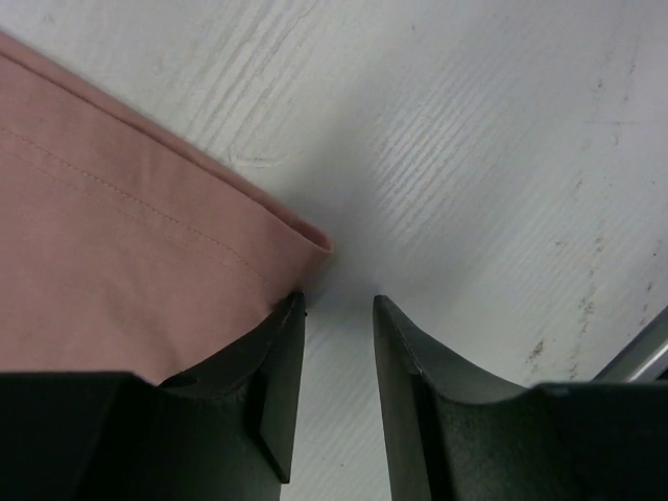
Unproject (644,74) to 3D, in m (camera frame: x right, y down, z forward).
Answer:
(0.098, -0.059, 0.132)

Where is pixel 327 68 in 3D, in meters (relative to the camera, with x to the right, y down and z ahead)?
(-0.005, -0.058, 0.125)

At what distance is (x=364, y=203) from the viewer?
0.139m

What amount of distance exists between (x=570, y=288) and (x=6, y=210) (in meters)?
0.199

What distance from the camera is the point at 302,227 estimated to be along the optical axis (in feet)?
0.458

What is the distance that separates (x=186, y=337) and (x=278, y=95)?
91 millimetres

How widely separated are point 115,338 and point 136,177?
0.060m

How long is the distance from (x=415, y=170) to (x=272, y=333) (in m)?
0.072

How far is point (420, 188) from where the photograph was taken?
139 mm

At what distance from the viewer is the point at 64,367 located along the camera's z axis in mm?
151

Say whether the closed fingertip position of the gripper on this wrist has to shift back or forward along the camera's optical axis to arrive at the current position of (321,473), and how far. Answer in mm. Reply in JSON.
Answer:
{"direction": "forward", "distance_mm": 28}

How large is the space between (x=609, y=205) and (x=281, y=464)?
0.138 m

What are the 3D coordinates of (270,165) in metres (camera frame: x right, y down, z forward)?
(-0.023, -0.030, 0.133)

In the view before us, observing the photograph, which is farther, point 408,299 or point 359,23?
point 408,299

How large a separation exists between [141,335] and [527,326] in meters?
0.146

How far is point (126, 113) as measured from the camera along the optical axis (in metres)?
0.125

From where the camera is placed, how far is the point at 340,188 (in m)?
0.137

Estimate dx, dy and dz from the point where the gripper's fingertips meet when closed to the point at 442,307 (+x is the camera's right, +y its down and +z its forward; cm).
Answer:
(3.9, 0.1, 0.5)

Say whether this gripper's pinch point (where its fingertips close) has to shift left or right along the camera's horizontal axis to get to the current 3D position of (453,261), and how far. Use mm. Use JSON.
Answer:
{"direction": "right", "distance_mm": 42}

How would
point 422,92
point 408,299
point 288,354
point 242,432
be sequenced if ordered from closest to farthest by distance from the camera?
point 242,432
point 288,354
point 422,92
point 408,299

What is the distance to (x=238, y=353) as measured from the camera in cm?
9.2

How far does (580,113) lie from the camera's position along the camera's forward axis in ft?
0.440

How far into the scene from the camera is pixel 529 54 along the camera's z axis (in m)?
0.127

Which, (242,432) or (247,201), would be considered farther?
(247,201)

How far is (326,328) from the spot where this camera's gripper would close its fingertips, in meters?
0.011

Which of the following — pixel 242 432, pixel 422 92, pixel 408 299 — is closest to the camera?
pixel 242 432
